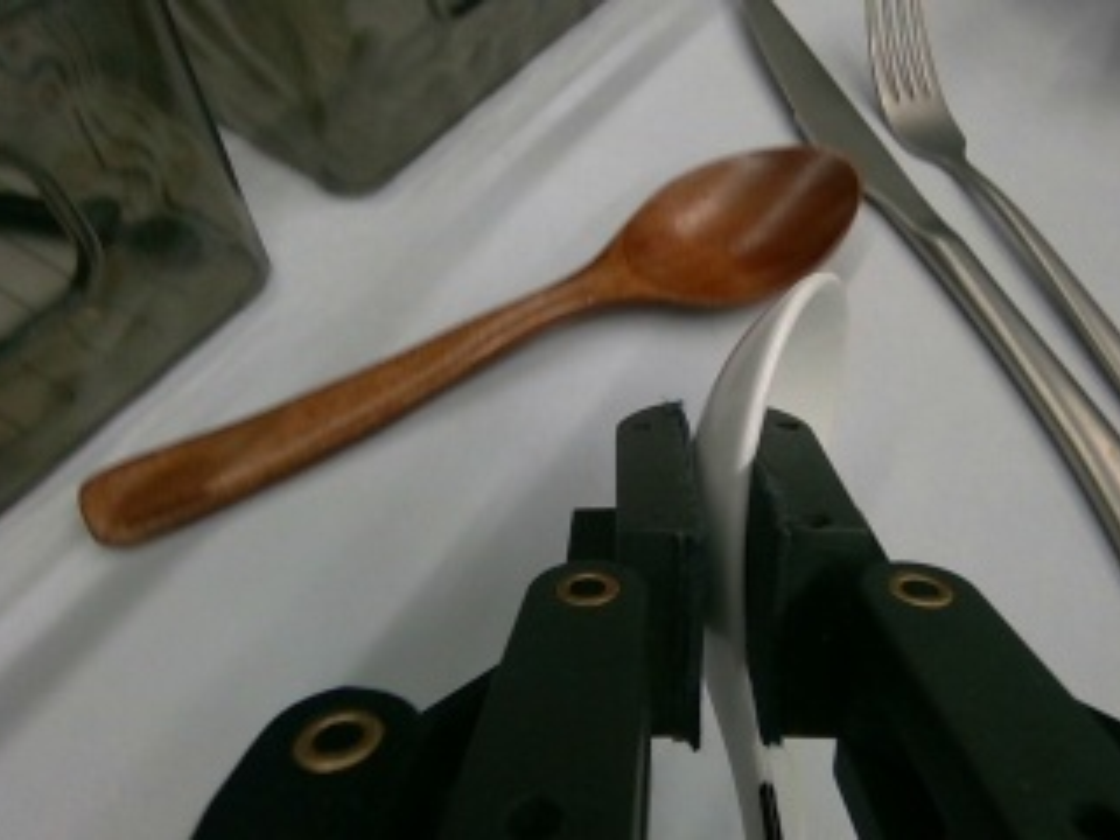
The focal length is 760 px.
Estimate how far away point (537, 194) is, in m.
0.200
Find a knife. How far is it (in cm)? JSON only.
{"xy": [985, 299], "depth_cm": 19.5}
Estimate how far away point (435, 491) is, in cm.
15.6
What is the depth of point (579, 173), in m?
0.206
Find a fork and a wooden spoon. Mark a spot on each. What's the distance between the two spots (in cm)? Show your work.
Fork: pixel (1079, 302), depth: about 20.0 cm
Wooden spoon: pixel (474, 330), depth: about 16.5 cm
Offset across the image: about 15.3 cm
Depth offset = 20.0 - 16.5 = 3.5 cm
Straight-line distance = sqrt(offset across the image^2 + depth offset^2) = sqrt(15.3^2 + 3.5^2) = 15.7 cm
